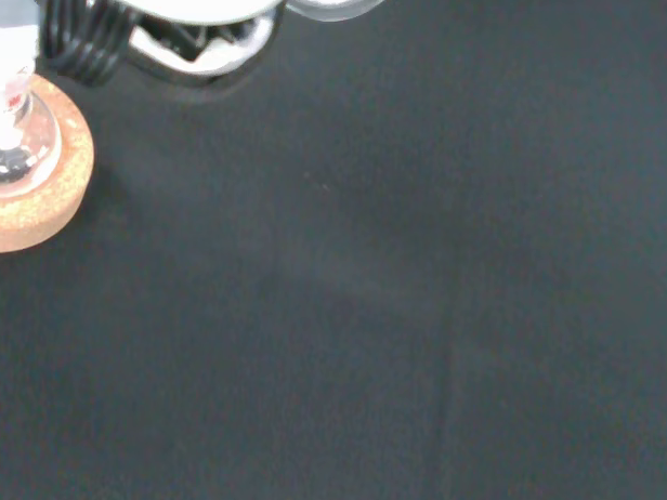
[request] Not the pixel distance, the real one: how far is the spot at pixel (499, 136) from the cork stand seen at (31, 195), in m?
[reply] A string stretched from the spot at pixel (499, 136) to the cork stand seen at (31, 195) would measure 0.321 meters.
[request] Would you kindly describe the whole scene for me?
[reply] Most of the view is a dark, nearly black surface that looks like fabric, with faint creases and a few tiny specks. At the left edge, a clear glass item sits on a round cork base. Along the top edge, partly cut off, are a black ribbed item, white and shiny curved shapes, and a clear rounded edge.
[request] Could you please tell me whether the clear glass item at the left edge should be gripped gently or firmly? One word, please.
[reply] Gently
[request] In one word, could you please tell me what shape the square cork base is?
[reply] Round
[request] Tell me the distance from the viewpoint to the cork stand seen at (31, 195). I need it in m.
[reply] The cork stand seen at (31, 195) lies at roughly 0.280 meters from the camera.
